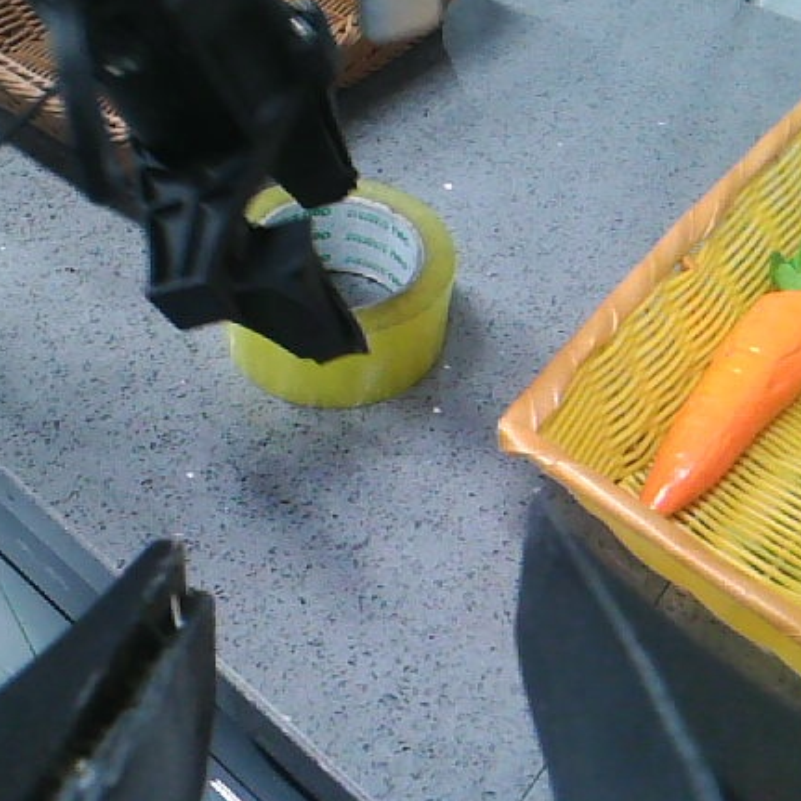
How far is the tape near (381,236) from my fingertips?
34.7 cm.

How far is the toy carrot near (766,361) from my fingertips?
32.1 cm.

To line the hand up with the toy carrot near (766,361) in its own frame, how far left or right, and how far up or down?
Right 17.3 cm, then down 6.9 cm.

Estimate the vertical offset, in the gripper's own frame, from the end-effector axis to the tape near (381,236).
Down 3.5 cm.

